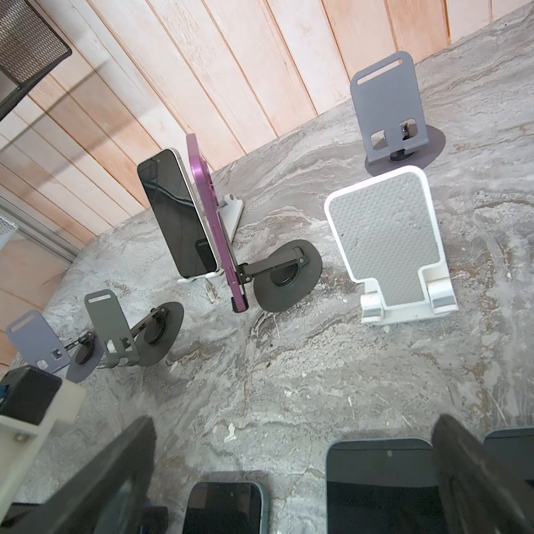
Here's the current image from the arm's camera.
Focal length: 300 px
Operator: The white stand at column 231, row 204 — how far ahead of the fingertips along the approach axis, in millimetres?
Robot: 376
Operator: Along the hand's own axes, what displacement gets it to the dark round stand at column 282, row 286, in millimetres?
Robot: left: 8, down: 77, forward: 212
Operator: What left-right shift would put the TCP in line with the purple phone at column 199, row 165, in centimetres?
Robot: left: 6.1
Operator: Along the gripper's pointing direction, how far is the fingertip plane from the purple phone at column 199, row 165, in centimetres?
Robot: 14.9
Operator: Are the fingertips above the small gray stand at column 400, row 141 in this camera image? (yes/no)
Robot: no
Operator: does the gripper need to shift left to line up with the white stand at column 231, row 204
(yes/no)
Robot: yes
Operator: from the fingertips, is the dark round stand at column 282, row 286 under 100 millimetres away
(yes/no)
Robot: no
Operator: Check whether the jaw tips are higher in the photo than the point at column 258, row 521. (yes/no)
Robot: yes
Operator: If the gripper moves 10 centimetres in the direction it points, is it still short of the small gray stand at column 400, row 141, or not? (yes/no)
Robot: yes
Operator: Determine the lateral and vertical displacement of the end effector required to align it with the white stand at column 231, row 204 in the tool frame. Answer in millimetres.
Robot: left: 86, down: 43
